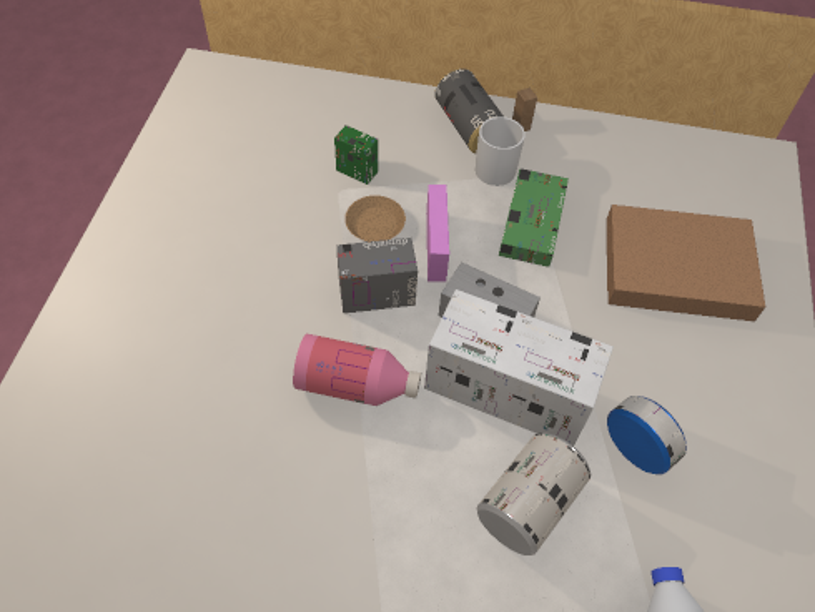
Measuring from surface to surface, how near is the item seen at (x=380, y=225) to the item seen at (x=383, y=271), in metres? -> 0.045
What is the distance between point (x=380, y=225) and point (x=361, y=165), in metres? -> 0.090
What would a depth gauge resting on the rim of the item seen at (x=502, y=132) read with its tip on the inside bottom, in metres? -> 0.066
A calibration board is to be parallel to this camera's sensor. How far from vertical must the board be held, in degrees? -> 57
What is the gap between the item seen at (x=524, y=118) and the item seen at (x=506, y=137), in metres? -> 0.054
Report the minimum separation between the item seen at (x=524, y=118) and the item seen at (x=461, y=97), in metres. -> 0.028
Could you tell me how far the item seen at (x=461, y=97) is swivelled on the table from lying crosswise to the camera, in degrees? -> 66
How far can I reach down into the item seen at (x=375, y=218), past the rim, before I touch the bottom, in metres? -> 0.013
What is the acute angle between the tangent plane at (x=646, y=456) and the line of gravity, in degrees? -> 0
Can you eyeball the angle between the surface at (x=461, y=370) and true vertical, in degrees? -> 0
